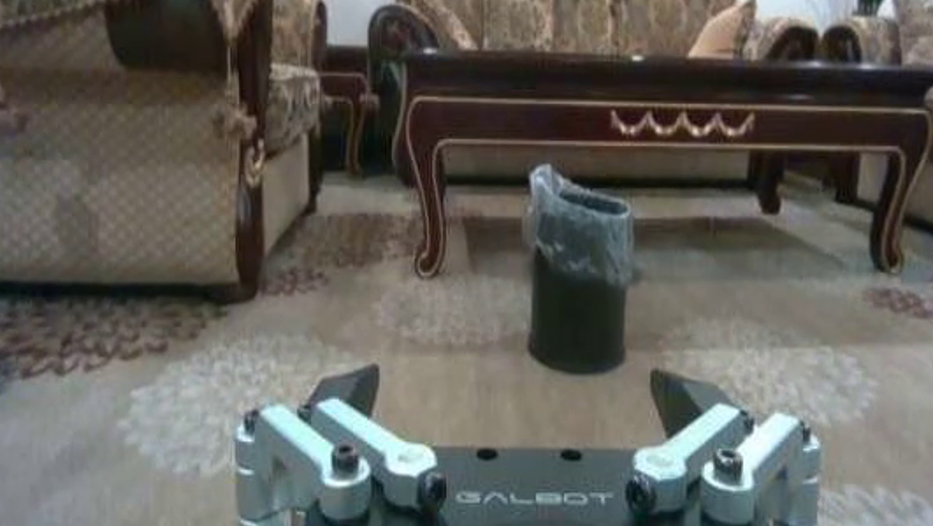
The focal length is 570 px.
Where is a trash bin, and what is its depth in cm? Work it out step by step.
Pixel: (578, 236)
Endpoints: (533, 269), (631, 269)
Apparent size = 631 − 533 = 98 px
Actual size ≈ 20.8 cm
Depth = focal length × actual size ÷ apparent size = 570 × 20.8 ÷ 98 = 121.0 cm
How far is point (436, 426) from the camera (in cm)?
103.5
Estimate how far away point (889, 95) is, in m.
1.745
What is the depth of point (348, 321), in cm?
141.4
